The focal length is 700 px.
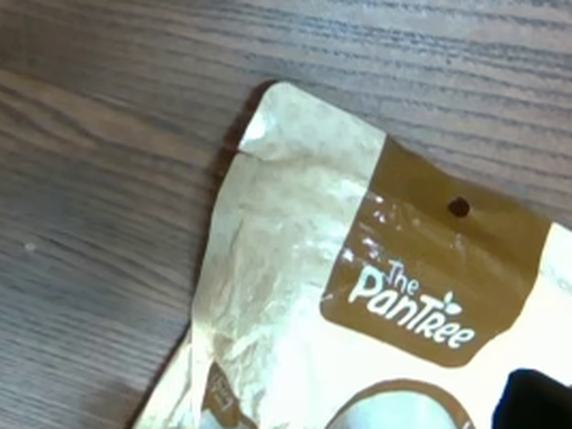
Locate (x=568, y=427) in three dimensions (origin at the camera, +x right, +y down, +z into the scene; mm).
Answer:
(32, 24, 88)

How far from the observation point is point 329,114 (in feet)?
0.78

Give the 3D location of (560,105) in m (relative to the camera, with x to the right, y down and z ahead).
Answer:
(0.093, -0.038, 0.258)

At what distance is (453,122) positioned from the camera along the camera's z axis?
25.5 centimetres

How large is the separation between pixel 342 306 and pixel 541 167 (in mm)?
90

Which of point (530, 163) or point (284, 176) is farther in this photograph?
point (530, 163)

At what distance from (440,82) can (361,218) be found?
5.7cm

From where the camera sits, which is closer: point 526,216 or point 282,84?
point 282,84

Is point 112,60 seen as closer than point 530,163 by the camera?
Yes

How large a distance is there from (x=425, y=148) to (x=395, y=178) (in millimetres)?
23

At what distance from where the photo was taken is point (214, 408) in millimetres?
256

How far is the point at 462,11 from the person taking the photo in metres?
0.24

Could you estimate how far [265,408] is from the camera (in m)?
0.24

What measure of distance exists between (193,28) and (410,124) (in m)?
0.08

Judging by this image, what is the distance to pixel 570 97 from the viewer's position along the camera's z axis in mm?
257

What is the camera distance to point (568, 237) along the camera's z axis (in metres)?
0.27

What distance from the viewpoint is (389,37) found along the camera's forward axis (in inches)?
9.56

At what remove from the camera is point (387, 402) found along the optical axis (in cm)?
25.9

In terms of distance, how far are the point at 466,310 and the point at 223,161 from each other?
96 mm

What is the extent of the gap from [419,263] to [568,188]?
0.07 meters

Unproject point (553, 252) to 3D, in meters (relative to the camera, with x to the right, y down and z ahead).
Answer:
(0.091, 0.012, 0.264)
